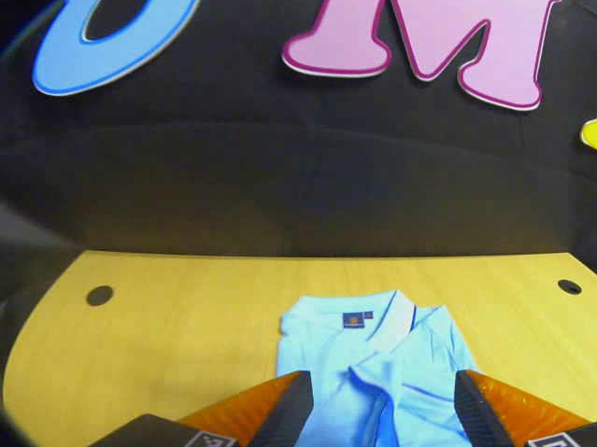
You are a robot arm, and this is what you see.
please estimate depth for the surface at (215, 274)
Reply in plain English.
The surface at (215, 274) appears at a camera distance of 17.8 inches.
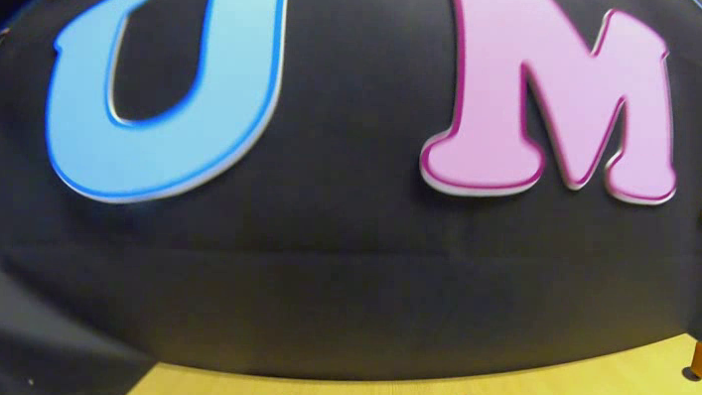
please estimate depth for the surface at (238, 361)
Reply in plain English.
The surface at (238, 361) appears at a camera distance of 13.7 inches.
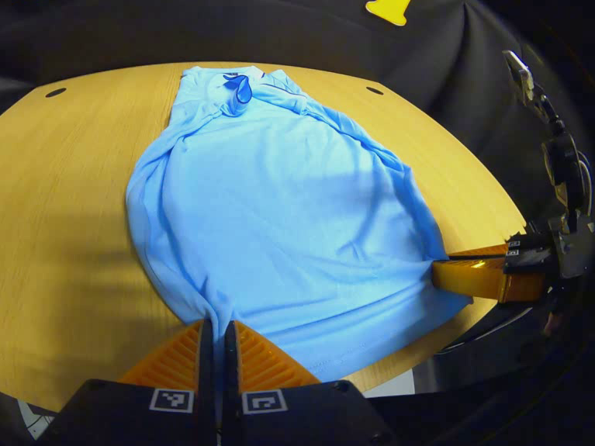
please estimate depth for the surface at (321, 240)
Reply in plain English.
The surface at (321, 240) appears at a camera distance of 7.8 inches.
